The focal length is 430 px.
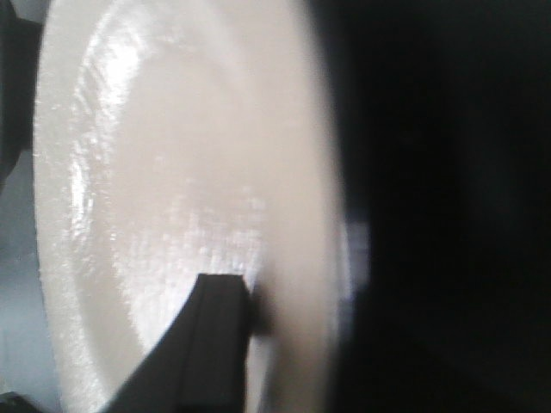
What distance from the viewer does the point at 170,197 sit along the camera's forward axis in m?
0.145

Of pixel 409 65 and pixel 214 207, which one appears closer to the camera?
pixel 409 65

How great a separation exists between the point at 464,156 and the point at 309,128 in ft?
0.120

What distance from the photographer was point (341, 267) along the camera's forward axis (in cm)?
8.7

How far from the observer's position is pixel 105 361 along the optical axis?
0.605ft

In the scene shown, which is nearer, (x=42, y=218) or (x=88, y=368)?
(x=88, y=368)

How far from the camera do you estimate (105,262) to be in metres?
0.187

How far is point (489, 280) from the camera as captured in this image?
0.301 feet

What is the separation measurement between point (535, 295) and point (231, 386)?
6.3 centimetres

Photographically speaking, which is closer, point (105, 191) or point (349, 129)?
point (349, 129)

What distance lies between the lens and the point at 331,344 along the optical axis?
0.286 ft

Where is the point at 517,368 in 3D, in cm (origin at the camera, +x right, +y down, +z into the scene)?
(4.9, 3.5, 8.6)

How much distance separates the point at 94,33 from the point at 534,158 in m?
0.149

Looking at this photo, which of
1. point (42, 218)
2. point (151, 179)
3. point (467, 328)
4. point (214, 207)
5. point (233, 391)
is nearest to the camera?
point (233, 391)

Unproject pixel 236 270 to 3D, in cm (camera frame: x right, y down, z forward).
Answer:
(-1.0, 2.1, 11.7)

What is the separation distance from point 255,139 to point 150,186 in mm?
62

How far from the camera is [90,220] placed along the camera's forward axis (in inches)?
7.61

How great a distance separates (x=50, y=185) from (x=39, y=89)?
0.154ft

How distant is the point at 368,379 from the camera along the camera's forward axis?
0.103 meters

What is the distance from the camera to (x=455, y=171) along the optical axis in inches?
3.86

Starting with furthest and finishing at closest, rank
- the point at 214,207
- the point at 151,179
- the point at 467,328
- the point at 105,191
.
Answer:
the point at 105,191
the point at 151,179
the point at 214,207
the point at 467,328

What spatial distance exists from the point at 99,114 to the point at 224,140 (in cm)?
7.8

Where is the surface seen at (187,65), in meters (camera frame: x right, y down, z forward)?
(-0.027, -0.039, 0.130)
